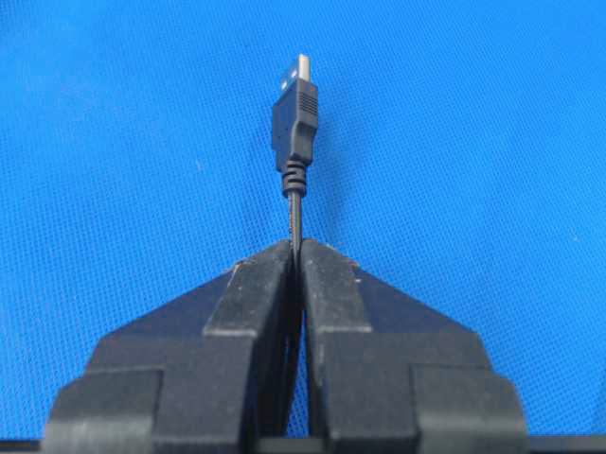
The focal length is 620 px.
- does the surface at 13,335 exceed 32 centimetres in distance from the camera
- no
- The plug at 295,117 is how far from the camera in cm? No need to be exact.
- Measured from the camera, the plug at 295,117 is 16 centimetres away.
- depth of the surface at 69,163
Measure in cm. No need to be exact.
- Looking through the camera, the surface at 69,163 is about 19 centimetres away.
